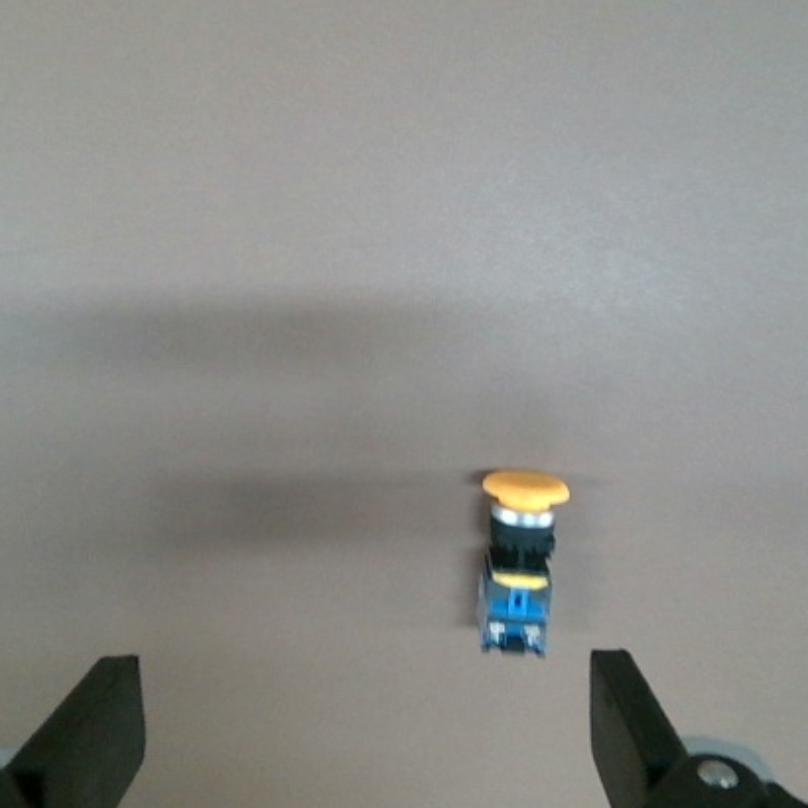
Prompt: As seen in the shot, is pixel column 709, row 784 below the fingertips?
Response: yes

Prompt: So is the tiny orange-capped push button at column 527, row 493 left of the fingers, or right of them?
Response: right

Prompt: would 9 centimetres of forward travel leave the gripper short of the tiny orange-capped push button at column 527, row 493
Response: yes

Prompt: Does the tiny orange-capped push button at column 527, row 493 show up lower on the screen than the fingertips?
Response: no

